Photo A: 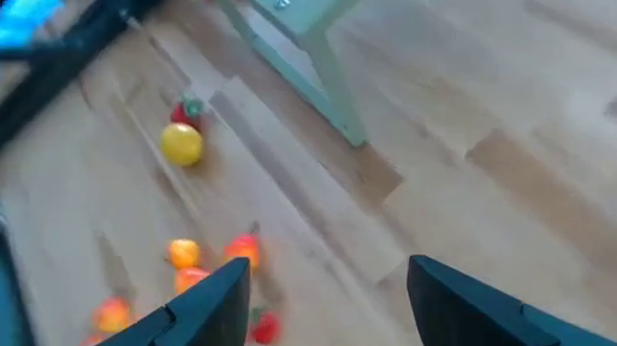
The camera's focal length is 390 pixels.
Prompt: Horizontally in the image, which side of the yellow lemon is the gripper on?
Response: Right.

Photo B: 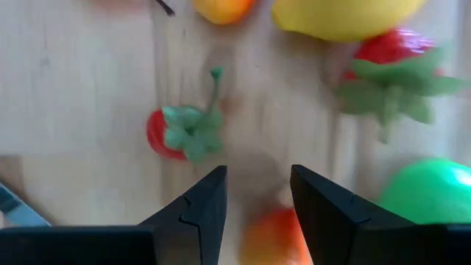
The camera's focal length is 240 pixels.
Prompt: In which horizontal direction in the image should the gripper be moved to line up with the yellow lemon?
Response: Right.

